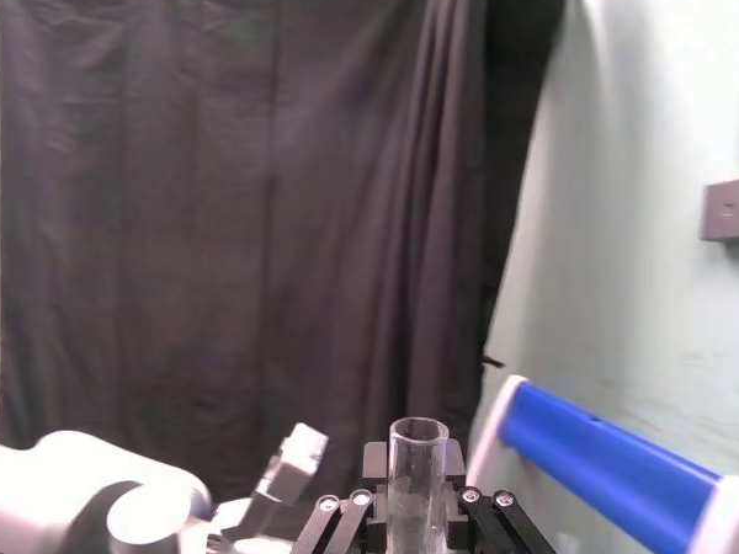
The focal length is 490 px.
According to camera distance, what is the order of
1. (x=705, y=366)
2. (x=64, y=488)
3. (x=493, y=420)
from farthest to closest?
(x=705, y=366) > (x=493, y=420) > (x=64, y=488)

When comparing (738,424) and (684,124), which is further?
(684,124)

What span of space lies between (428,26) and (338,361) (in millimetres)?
819

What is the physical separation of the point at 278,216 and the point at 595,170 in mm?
755

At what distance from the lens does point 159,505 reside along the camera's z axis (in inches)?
15.74

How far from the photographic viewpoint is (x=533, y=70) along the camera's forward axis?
1240 millimetres

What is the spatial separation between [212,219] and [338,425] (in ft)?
1.99

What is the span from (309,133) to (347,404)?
0.68 metres

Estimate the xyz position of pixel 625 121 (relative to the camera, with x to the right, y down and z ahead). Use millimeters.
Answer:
(525, -320, 980)

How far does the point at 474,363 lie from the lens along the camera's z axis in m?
0.98

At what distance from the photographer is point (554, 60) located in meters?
1.27

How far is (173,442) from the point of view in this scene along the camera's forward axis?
1.26 metres

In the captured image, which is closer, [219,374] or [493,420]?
[493,420]

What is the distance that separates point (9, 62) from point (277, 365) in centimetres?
102.9

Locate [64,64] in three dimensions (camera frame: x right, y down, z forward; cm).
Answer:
(-77.6, -54.1, 125.6)

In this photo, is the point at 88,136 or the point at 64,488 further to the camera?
the point at 88,136

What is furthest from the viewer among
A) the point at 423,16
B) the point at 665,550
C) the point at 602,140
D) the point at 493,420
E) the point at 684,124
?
the point at 423,16

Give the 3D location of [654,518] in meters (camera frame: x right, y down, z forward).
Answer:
(0.207, 0.176, 0.340)

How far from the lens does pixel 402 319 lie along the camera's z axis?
3.501 ft

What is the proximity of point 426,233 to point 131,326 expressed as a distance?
2.646ft

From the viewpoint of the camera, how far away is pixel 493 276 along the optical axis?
1.20 metres

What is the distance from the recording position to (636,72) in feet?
3.15

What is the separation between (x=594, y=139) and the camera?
1.08 m
